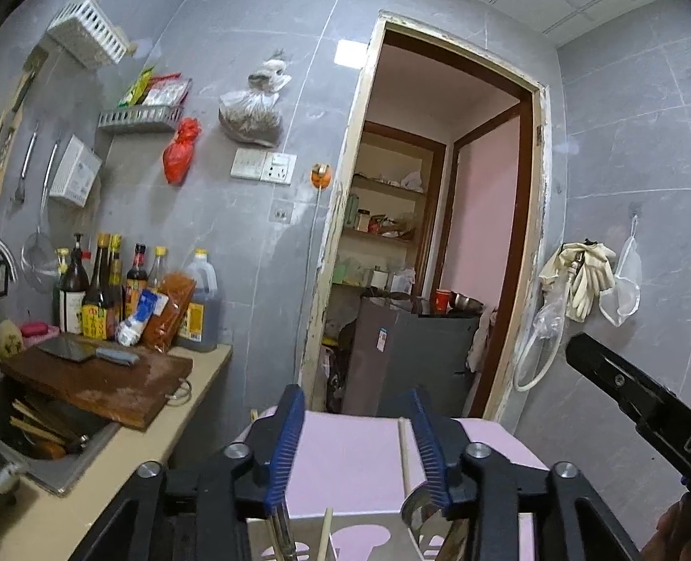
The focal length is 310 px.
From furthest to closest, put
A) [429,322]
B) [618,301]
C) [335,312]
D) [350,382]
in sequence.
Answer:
[335,312], [350,382], [429,322], [618,301]

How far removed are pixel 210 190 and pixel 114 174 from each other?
0.35 m

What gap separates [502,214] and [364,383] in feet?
3.66

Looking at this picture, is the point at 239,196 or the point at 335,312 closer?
the point at 239,196

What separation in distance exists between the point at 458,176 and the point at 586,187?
3.914 feet

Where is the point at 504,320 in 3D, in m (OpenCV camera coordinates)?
(0.594, 0.138, 1.030)

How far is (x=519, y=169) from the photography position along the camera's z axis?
1045 millimetres

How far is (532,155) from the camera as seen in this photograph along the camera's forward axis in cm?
97.7

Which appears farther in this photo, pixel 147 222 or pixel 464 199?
pixel 464 199

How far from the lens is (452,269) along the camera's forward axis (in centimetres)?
188.0

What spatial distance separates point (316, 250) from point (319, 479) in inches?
23.60

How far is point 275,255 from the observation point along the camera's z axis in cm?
80.6

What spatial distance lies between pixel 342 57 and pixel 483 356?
1315mm

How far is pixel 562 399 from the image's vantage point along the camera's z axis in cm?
78.5

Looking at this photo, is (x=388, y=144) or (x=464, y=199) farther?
(x=388, y=144)

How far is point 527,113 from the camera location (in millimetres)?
997

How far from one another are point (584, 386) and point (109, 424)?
3.861 ft

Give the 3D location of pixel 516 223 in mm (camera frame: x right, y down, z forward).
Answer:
(652, -235, 1043)

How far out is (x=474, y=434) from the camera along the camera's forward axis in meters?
0.51

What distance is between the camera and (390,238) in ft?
7.23

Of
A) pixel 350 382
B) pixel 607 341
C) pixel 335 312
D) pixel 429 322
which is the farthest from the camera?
pixel 335 312

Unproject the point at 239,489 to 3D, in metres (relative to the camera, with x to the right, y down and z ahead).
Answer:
(-0.029, 0.054, 0.064)

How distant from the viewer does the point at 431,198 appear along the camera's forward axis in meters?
2.12
